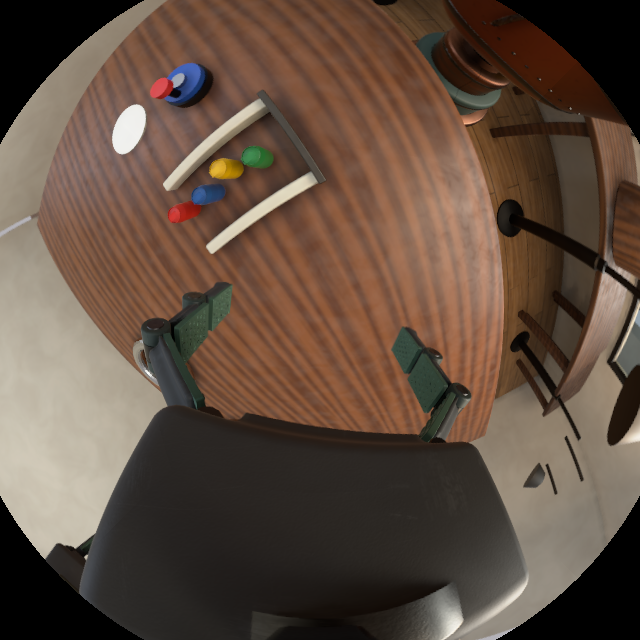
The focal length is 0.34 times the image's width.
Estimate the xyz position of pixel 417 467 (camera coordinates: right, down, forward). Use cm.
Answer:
(2.3, 3.5, 4.0)

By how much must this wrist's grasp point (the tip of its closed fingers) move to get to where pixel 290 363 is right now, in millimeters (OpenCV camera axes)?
(-88, 133, 487)

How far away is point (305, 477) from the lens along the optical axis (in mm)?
34

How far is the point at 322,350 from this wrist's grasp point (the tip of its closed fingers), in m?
0.458

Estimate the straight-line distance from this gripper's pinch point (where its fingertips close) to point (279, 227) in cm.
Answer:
33.1

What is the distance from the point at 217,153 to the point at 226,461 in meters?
0.511

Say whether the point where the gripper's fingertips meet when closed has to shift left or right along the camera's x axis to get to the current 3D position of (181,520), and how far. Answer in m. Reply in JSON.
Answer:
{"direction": "left", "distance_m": 0.020}

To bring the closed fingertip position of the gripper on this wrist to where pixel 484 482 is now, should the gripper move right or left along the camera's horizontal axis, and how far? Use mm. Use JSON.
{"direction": "right", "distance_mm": 46}

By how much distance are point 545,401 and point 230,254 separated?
8.384 feet

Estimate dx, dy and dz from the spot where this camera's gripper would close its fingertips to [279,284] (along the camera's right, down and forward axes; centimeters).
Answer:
(-9.3, -8.2, 33.5)

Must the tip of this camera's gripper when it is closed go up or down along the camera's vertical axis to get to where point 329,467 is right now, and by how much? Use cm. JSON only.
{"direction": "down", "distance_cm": 3.1}

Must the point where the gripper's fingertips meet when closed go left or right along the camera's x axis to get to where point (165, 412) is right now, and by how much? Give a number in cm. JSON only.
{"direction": "left", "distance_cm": 3.1}

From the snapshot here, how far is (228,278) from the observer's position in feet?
1.639

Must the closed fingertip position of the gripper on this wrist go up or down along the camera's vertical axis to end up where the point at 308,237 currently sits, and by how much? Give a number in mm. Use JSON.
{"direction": "up", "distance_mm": 172}

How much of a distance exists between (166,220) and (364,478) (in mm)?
601

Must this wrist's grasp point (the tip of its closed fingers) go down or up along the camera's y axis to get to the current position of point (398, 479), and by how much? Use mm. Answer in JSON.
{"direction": "down", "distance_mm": 35}

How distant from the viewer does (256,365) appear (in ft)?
2.210

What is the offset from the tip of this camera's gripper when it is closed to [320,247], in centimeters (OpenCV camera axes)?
(0.3, -15.3, 27.9)

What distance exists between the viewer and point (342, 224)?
418mm

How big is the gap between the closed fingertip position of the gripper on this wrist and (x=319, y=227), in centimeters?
31.6
